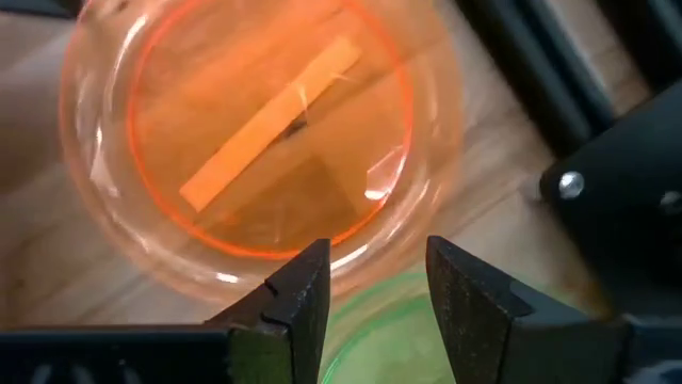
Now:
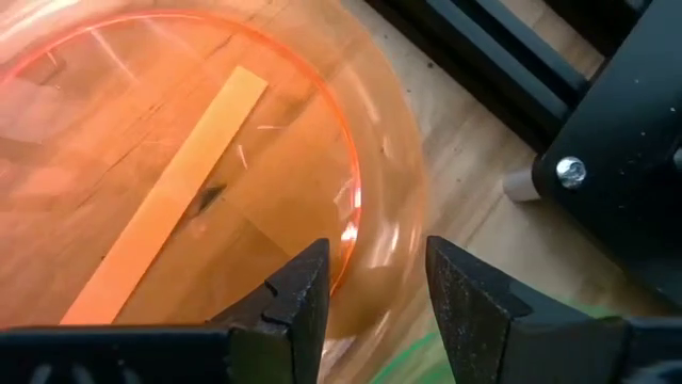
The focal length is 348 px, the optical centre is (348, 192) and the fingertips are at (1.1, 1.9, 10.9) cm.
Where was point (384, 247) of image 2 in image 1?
[409, 203]
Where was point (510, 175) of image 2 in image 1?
[531, 175]
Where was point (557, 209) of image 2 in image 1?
[554, 213]
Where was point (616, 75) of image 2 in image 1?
[643, 119]
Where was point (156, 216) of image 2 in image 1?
[254, 135]
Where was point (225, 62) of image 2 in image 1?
[332, 29]
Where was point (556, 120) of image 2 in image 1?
[577, 142]
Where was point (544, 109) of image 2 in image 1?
[569, 131]
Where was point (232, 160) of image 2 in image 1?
[319, 107]
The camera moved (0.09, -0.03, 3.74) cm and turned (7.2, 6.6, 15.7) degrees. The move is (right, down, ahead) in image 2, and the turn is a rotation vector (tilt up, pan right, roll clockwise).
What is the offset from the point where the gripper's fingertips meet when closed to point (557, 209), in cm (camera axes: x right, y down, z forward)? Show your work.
Same point in image 1: (554, 213)
Lens distortion: small
Corrected for the turn = (554, 213) rotated by (-7.2, -6.6, -15.7) degrees = (508, 206)
Shift in x = 508 - 557 = -49 px
Pixels from centre = 508 - 348 = 160 px
Depth = (focal length * move right - pixels from centre * move ahead) / shift = (348 * 0.09 - 160 * 3.74) / (-49) = (31.32 - 598.4) / (-49) = -567.08 / (-49) = 11.6 cm
Right of the camera = (x - centre x) * depth / focal length = (557 - 348) * 11.6 / 348 = 7.0 cm
Down from the camera = (y - centre y) * depth / focal length = (209 - 192) * 11.6 / 348 = 0.6 cm
Offset = (right, down, depth) - fingertips = (7.0, 0.6, 11.6) - (1.1, 1.9, 10.9) = (5.9, -1.3, 0.7) cm
Between the fingers? no
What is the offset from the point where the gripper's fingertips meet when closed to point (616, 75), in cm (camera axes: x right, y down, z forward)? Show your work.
Same point in image 1: (643, 119)
Lens distortion: small
Corrected for the turn = (643, 119) rotated by (-7.2, -6.6, -15.7) degrees = (552, 104)
Shift in x = 552 - 616 = -64 px
Pixels from centre = 552 - 348 = 204 px
Depth = (focal length * move right - pixels from centre * move ahead) / shift = (348 * 0.09 - 204 * 3.74) / (-64) = (31.32 - 762.96) / (-64) = -731.64 / (-64) = 11.4 cm
Right of the camera = (x - centre x) * depth / focal length = (616 - 348) * 11.4 / 348 = 8.8 cm
Down from the camera = (y - centre y) * depth / focal length = (75 - 192) * 11.4 / 348 = -3.8 cm
Offset = (right, down, depth) - fingertips = (8.8, -3.8, 11.4) - (1.1, 1.9, 10.9) = (7.7, -5.7, 0.5) cm
Between the fingers? no
